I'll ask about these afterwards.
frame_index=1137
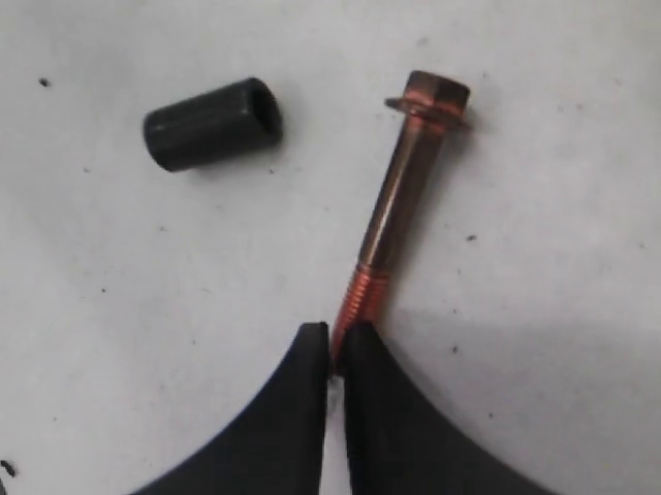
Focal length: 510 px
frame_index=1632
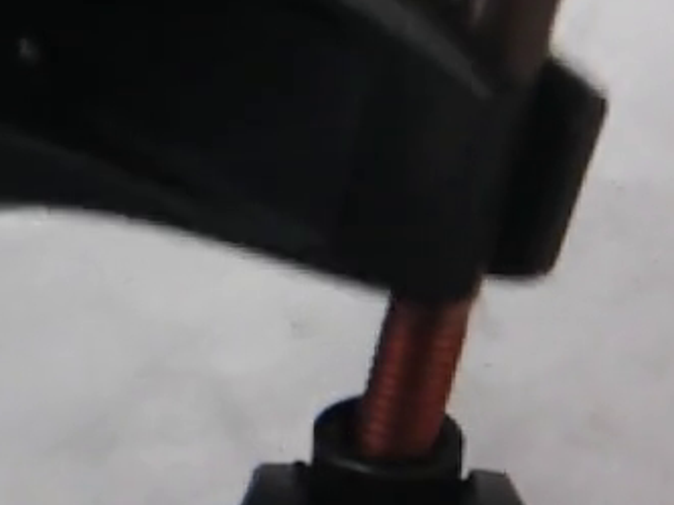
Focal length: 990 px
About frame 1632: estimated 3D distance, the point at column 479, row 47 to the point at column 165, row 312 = 241 millimetres
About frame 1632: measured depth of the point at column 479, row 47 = 94 millimetres
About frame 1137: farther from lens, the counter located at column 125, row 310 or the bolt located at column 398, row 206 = the counter
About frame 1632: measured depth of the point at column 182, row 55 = 98 millimetres
